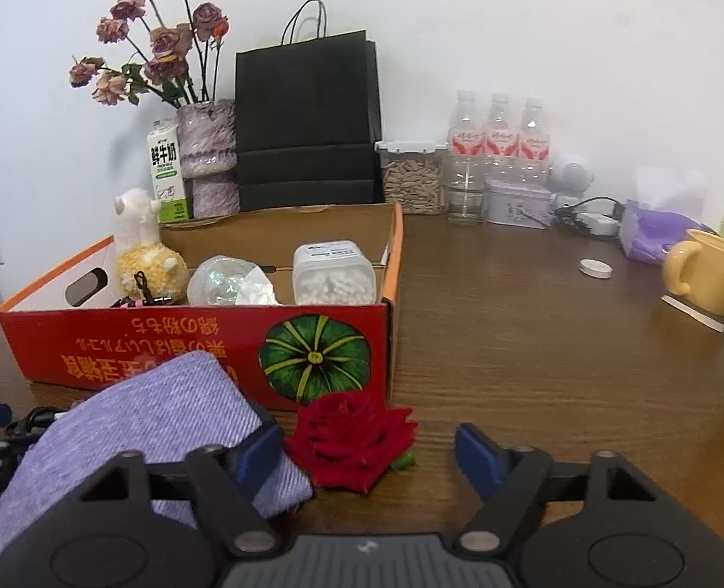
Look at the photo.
What's the camera depth reading for the crumpled shiny wrap at pixel [224, 283]?
(A) 124 mm (B) 271 mm
=> (B) 271 mm
Which is nearer to the camera, would you say: pixel [326, 365] or pixel [528, 69]?
(A) pixel [528, 69] (B) pixel [326, 365]
=> (B) pixel [326, 365]
Where along the depth axis is pixel [541, 169], counting from the camera?
(A) 293 mm (B) 141 mm (C) 609 mm
=> (C) 609 mm
